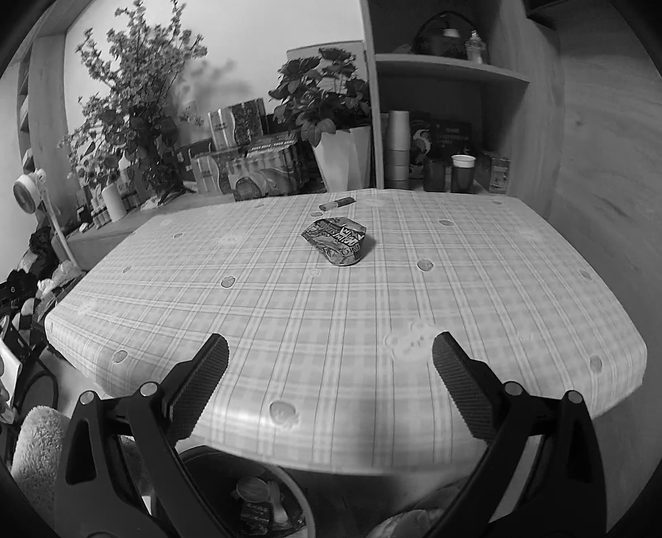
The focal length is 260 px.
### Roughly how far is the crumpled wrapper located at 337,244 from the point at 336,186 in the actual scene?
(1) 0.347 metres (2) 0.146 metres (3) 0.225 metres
1

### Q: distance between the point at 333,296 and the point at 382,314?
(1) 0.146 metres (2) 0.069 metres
2

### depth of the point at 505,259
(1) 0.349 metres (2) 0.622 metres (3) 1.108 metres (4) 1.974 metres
1

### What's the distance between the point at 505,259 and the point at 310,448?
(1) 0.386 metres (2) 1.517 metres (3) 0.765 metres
1

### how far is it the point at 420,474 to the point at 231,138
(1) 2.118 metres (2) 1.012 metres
2

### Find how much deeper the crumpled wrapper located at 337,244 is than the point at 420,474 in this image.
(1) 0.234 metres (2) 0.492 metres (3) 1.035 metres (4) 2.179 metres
1

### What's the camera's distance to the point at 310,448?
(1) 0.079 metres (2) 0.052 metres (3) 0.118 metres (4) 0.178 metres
4

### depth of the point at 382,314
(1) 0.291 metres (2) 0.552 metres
1

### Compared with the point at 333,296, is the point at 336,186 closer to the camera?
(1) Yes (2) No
2

